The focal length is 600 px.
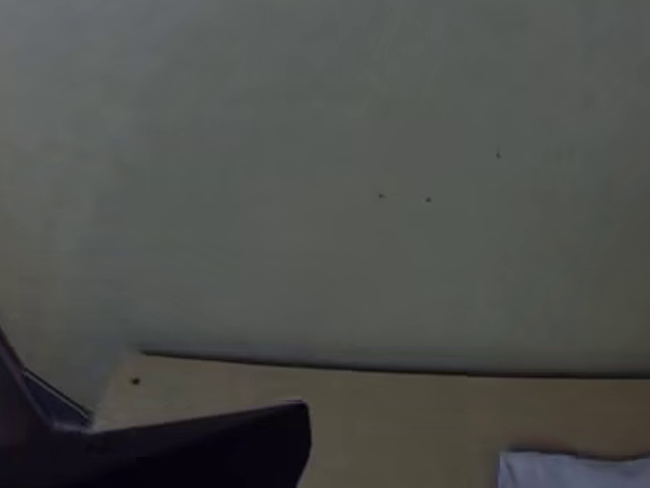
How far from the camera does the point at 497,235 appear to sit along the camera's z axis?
370 millimetres

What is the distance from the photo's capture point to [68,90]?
14.48 inches

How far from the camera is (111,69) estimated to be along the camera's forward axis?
35.3 cm

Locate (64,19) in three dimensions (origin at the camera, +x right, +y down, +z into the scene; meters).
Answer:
(-0.175, -0.140, 0.338)

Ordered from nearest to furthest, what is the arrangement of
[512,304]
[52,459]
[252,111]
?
1. [52,459]
2. [252,111]
3. [512,304]

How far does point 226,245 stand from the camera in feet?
1.36

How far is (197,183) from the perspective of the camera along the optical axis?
1.280 ft

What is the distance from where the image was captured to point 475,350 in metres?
0.43

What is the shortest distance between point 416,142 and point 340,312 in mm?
146

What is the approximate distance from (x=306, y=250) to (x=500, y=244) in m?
0.13

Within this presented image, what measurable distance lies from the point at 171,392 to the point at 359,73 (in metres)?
0.27

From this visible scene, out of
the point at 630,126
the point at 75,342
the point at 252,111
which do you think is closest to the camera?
the point at 630,126

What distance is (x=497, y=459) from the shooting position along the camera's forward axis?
362mm

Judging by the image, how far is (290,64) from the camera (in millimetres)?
332

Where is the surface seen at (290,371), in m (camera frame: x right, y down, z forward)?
(-0.028, 0.095, 0.444)

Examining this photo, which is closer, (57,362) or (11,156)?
(11,156)

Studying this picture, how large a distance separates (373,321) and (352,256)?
59mm

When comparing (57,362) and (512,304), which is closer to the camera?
(512,304)

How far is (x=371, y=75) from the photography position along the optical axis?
1.069 ft

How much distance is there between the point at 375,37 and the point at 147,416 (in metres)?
0.31

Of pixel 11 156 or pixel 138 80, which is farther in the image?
pixel 11 156

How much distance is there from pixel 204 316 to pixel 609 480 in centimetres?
31.8

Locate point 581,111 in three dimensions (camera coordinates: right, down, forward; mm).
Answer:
(142, -77, 310)
